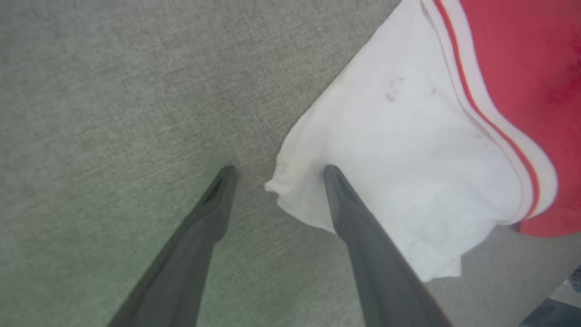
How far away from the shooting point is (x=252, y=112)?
0.10m

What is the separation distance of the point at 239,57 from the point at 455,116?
118 millimetres

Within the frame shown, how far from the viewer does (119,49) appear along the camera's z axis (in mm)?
88

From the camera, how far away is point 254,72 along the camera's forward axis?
0.322 ft

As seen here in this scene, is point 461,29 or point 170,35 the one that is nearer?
point 170,35

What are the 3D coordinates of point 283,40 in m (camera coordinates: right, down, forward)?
(-0.003, -0.053, 0.100)

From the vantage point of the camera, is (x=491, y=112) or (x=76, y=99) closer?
(x=76, y=99)

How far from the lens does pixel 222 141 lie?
0.10 meters

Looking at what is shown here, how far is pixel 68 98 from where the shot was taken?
8.5cm

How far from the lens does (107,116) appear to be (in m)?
0.09

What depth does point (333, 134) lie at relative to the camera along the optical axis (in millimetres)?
109

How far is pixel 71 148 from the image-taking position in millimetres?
86

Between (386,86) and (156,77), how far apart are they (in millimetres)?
106

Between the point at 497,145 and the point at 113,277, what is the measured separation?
20.5cm

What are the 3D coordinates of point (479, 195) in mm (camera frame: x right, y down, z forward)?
(108, 22, 122)

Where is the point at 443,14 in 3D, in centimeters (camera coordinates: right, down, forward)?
(8.1, -7.5, 11.2)

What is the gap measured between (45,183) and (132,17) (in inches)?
3.03

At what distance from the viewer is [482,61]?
11.9 cm

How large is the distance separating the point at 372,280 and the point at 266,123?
0.07 m

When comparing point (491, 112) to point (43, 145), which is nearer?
point (43, 145)

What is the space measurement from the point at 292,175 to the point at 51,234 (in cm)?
10.4
